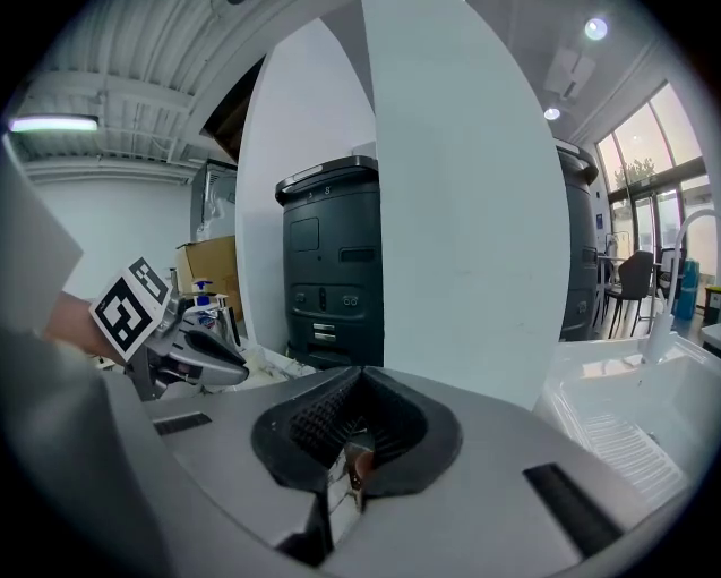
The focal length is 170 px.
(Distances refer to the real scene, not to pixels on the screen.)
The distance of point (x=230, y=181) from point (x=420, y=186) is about 1.954 m.
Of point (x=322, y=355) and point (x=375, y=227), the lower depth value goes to point (x=375, y=227).
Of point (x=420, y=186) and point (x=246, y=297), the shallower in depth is point (x=420, y=186).
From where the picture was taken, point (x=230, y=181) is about 1.258 m away.
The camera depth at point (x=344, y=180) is 0.538 m.
